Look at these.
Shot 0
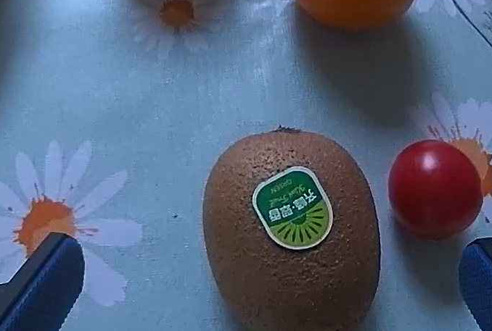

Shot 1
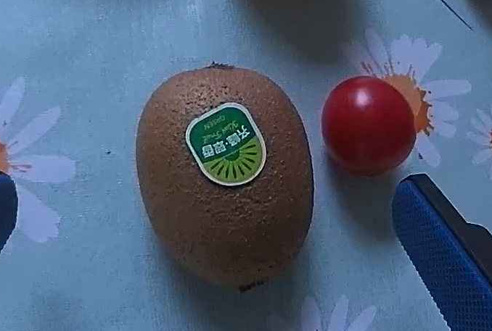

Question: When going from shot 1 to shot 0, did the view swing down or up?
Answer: up

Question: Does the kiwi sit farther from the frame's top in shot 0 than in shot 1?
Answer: yes

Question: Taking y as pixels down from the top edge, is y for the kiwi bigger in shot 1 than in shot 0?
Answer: no

